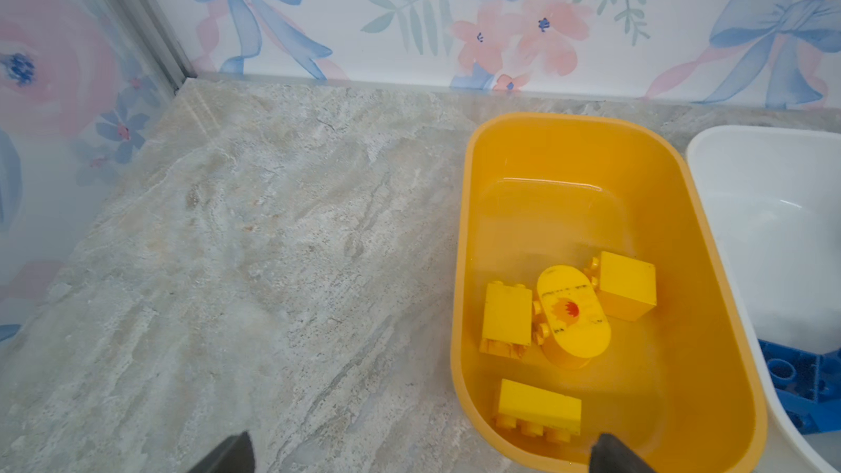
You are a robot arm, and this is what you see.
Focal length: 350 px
how much further forward from the fingertips to the glossy yellow-orange rounded-rectangular plastic tub located at (x=577, y=187) -> 26 cm
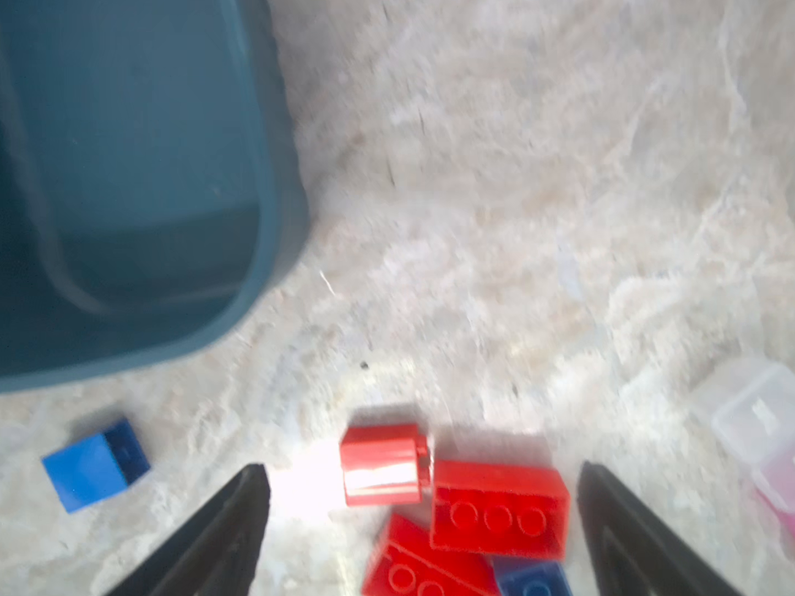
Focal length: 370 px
how much further forward from the fingertips to the dark teal tub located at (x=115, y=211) -> 12 cm
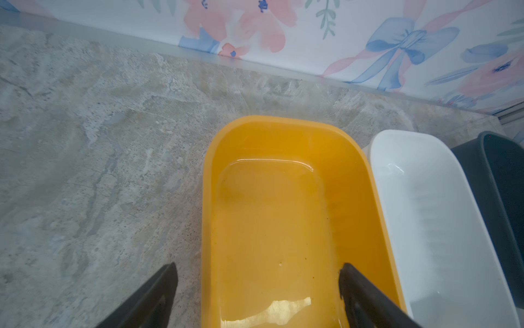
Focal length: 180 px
how much further forward from the fingertips to the yellow tub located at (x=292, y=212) -> 11 cm
